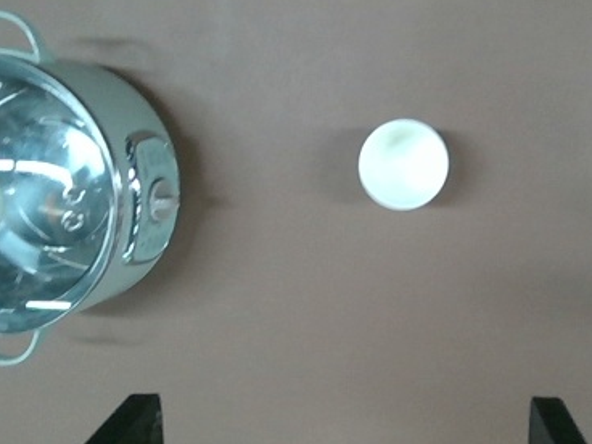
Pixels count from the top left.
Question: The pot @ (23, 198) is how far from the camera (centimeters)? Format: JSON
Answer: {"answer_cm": 61.7}

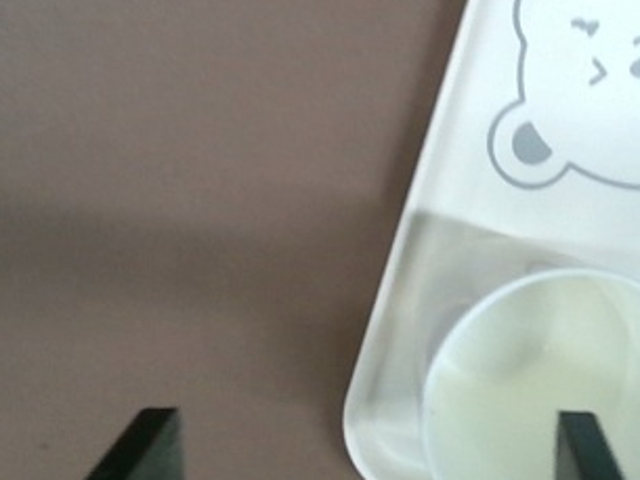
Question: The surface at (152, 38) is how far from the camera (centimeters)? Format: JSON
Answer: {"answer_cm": 26.6}

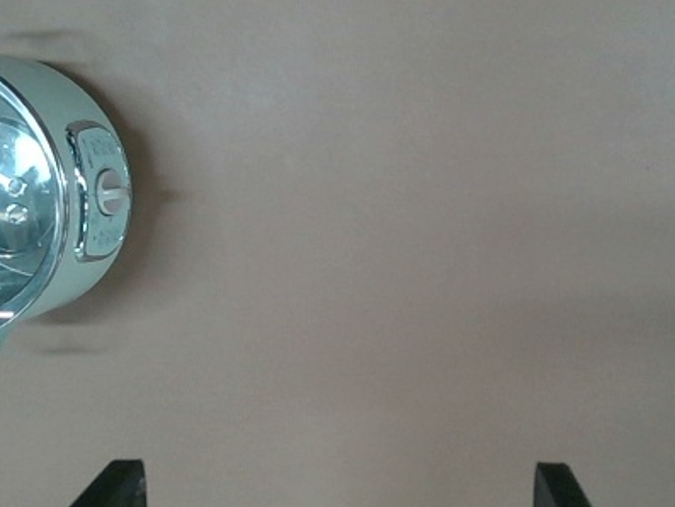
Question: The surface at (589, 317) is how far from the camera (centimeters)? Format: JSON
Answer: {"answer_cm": 63.3}

